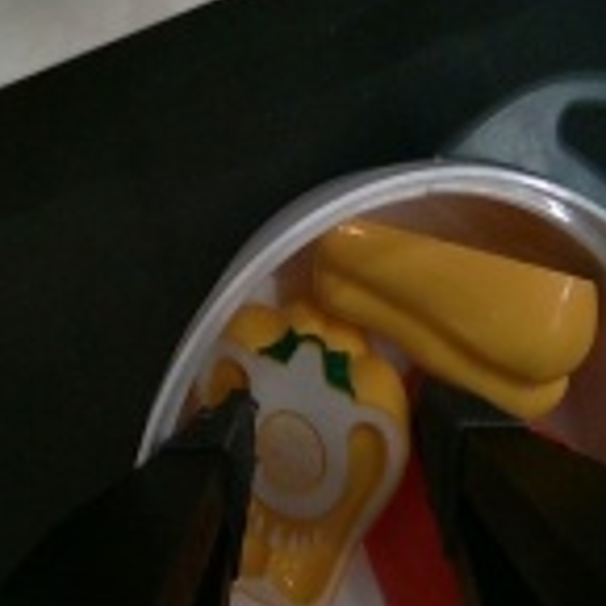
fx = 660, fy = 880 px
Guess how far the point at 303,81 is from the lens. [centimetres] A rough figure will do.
16 cm

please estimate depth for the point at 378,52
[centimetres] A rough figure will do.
16 cm

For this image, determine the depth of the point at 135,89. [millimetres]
153 mm

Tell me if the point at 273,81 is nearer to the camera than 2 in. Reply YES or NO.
NO

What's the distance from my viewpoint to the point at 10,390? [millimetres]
159 mm

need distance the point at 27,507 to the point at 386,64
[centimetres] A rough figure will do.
12 cm

